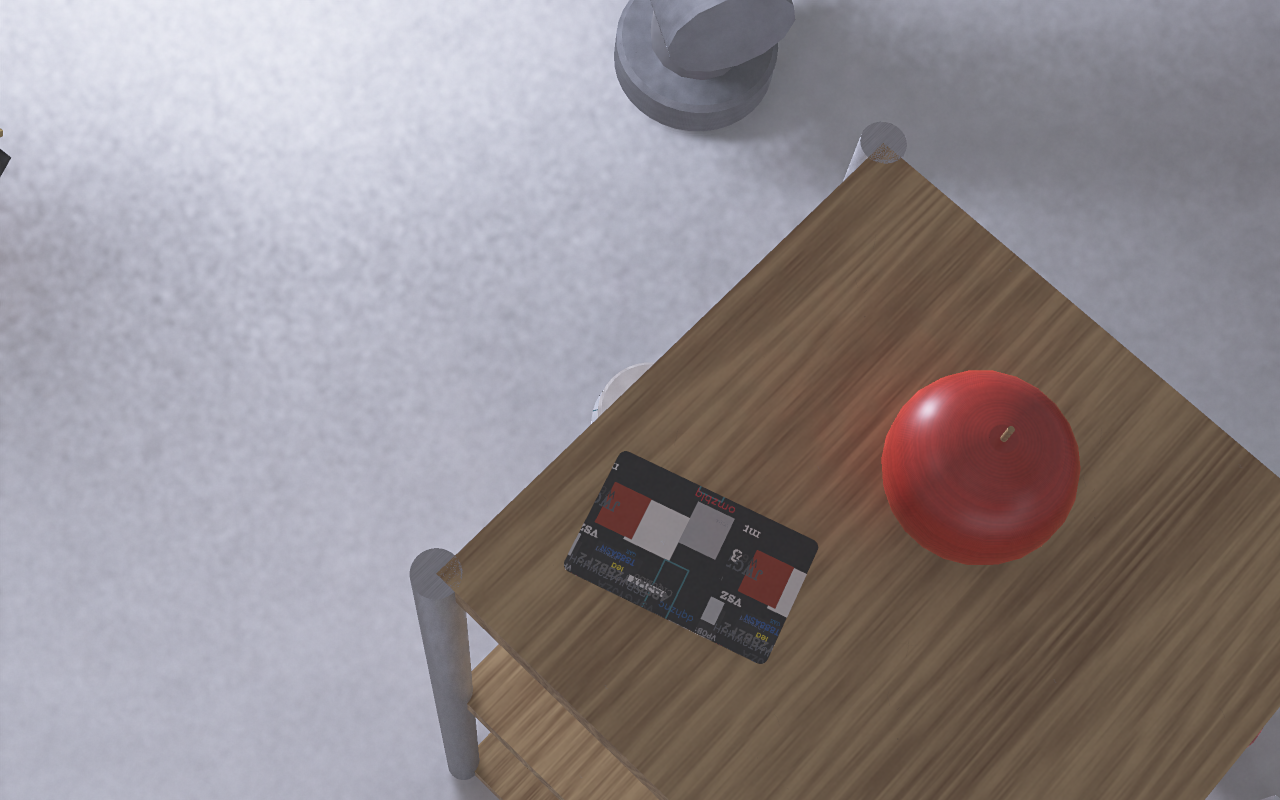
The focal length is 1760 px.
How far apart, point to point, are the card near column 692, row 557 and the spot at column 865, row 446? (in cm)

8.4 centimetres.

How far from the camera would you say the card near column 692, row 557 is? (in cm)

67.8 centimetres.

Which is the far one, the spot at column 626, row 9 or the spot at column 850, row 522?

The spot at column 626, row 9.

